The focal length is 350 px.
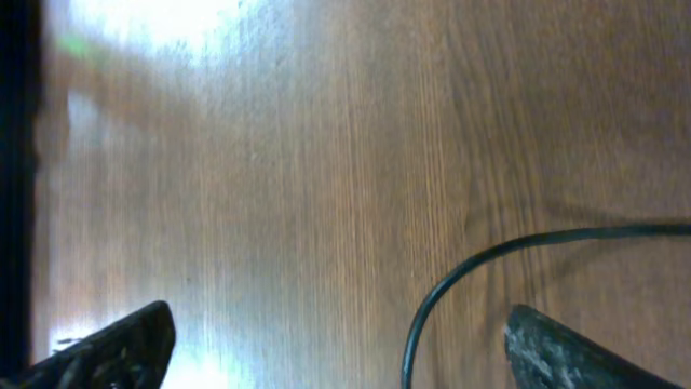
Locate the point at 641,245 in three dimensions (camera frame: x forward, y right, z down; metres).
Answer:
(0.181, 0.156, 0.027)

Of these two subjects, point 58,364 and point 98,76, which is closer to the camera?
point 58,364

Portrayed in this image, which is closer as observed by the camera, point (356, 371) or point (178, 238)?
point (356, 371)

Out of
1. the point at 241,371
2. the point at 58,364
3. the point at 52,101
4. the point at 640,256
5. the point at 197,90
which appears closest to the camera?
the point at 58,364

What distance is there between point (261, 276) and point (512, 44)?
20.5cm

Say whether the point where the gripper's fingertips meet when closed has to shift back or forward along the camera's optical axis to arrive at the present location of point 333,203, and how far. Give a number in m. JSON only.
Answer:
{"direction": "forward", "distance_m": 0.121}

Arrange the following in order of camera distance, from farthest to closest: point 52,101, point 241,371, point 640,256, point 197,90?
point 52,101 → point 197,90 → point 241,371 → point 640,256

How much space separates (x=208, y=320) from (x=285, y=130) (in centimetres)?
13.3

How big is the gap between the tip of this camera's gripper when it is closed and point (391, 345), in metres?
0.123

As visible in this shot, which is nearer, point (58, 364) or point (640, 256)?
point (58, 364)

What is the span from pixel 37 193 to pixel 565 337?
341 millimetres

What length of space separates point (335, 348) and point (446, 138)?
141mm

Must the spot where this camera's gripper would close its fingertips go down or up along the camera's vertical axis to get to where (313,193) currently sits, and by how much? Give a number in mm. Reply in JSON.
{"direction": "up", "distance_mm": 35}

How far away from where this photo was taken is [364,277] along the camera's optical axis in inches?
8.21

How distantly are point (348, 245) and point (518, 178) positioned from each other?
0.343 feet

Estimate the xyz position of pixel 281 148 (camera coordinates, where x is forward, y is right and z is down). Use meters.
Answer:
(0.226, -0.039, -0.029)

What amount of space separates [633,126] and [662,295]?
88 millimetres

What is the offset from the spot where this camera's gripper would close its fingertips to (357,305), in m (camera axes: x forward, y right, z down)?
(0.113, 0.009, 0.032)

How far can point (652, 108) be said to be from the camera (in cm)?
18.5

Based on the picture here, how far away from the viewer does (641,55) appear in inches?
7.39

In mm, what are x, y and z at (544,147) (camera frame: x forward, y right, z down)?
(194, 113, -26)

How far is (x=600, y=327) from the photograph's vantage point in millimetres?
181

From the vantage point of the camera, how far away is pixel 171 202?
240 mm

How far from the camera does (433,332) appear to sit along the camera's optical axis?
19.8cm

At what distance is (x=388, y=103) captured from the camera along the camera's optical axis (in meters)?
0.214

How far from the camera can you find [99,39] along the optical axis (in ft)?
0.868

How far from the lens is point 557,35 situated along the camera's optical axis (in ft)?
0.647
